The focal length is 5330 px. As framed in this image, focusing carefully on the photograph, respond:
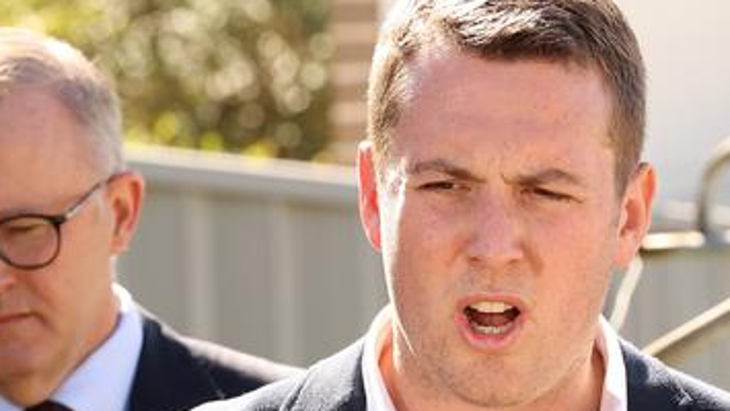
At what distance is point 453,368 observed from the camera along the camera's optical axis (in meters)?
5.08

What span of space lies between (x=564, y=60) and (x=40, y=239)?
2.34 metres

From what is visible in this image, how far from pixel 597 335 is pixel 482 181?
54cm

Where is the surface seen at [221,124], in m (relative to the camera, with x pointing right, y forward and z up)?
(-0.98, 36.47, 0.55)

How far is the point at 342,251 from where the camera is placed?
13.5 meters

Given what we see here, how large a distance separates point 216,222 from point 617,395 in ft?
26.6

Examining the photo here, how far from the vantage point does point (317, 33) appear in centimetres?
3650

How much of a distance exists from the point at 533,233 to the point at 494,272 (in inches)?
2.9

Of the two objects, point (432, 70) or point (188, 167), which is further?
point (188, 167)

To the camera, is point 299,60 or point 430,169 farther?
point 299,60

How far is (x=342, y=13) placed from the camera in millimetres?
23126

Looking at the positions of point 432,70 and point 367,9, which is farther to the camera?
point 367,9

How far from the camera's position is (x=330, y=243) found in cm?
1353

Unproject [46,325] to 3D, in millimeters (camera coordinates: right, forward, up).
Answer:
(-438, 7342, -166)

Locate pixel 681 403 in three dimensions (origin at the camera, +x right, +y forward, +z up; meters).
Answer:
(0.32, 5.45, -0.20)

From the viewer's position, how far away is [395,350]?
537 centimetres

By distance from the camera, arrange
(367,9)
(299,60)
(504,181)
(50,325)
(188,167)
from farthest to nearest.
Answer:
(299,60)
(367,9)
(188,167)
(50,325)
(504,181)

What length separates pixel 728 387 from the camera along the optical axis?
13.5 metres

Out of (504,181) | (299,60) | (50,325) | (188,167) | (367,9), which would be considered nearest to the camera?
(504,181)

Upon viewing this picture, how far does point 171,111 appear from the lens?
118ft

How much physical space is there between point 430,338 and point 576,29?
12.9 inches

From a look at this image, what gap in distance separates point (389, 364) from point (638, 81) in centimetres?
46

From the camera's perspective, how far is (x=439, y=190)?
5055 millimetres
